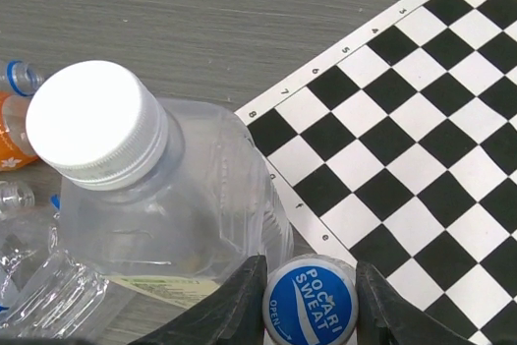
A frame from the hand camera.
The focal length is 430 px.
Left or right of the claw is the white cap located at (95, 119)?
left
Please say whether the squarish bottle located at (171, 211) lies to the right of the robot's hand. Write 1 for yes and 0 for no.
0
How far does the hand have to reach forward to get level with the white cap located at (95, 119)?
0.026 metres
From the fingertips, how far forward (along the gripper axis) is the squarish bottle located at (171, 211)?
0.022 metres
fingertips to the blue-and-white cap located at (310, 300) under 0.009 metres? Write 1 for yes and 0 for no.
0
